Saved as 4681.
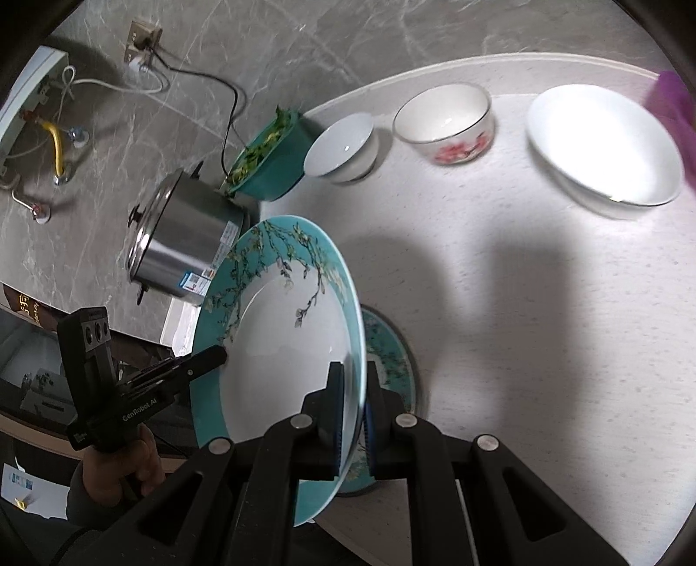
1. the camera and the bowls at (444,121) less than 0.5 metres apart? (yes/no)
yes
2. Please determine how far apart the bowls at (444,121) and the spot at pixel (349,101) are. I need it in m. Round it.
0.17 metres
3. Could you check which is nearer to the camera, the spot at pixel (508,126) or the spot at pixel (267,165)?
the spot at pixel (508,126)
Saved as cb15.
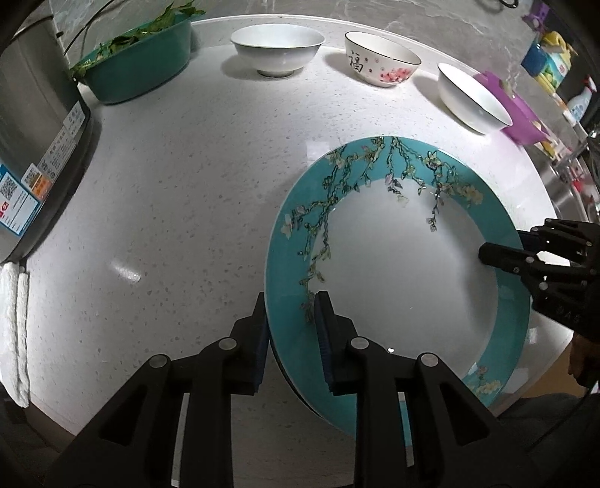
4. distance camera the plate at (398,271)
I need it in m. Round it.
0.14 metres
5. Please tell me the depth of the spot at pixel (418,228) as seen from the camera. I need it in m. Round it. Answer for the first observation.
0.23 metres
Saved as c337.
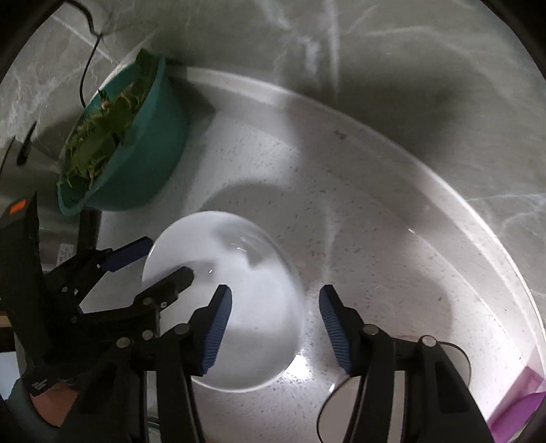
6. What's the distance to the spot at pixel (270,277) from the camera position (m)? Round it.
0.15 metres
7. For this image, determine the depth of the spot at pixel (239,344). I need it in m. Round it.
0.14 metres
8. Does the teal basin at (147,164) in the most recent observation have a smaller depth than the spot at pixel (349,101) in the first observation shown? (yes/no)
yes
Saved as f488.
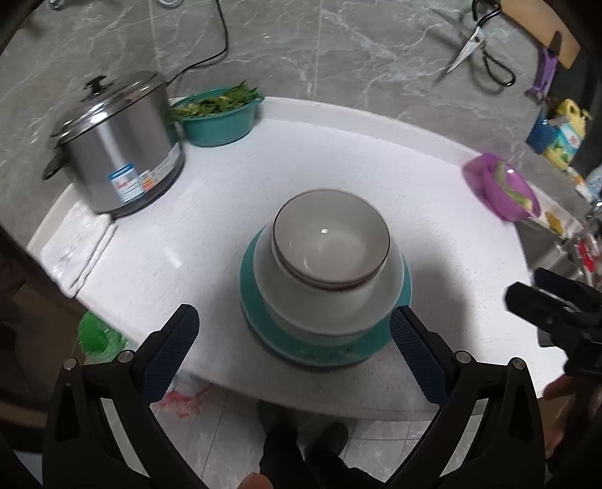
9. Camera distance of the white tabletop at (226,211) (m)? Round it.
0.34 metres
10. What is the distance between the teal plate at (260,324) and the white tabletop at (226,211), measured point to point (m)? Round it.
0.19 metres
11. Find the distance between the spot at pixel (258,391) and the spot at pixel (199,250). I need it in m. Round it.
0.19 metres
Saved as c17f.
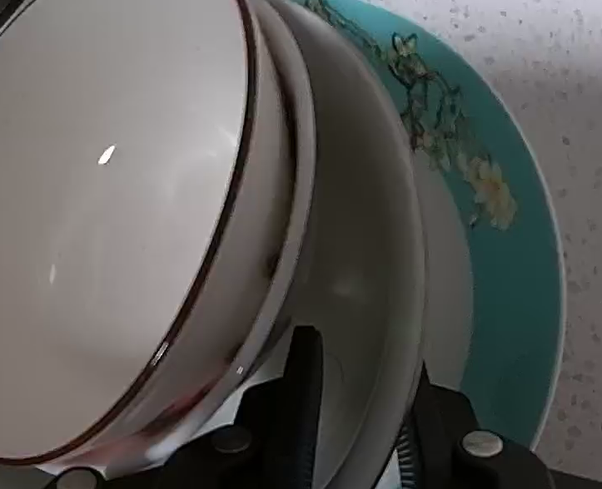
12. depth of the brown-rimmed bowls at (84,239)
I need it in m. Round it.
0.14 metres
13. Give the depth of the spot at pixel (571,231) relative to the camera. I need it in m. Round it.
0.14 metres
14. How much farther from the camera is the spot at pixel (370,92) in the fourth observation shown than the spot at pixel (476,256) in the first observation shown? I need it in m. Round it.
0.21 metres
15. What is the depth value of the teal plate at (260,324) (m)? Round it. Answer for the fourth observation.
0.21 metres
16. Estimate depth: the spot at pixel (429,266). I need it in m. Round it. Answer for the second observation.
0.14 metres
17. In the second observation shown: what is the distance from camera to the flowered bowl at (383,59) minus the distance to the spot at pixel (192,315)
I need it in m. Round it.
0.08 metres
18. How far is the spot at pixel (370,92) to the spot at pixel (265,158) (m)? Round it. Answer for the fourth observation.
0.27 metres
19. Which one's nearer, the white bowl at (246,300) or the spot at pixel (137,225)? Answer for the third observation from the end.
the white bowl at (246,300)
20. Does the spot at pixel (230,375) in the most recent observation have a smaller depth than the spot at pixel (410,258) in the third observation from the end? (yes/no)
yes
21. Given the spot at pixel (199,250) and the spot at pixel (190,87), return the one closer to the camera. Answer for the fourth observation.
the spot at pixel (199,250)
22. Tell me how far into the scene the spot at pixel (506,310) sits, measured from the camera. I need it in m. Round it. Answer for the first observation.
0.16 metres
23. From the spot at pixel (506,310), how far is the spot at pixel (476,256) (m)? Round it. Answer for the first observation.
0.05 metres
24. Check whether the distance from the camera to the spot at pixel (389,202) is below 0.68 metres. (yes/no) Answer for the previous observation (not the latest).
yes
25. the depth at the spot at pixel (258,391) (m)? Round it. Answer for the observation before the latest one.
0.20 metres
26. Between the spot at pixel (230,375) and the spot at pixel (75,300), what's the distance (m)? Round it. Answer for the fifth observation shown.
0.07 metres
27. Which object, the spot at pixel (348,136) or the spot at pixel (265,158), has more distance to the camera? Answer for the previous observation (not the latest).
the spot at pixel (348,136)
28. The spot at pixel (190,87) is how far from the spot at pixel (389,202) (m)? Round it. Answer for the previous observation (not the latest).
0.56 metres
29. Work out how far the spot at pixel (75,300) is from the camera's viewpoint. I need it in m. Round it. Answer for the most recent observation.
0.13 metres
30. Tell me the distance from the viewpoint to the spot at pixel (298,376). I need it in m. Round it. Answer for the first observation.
0.14 metres
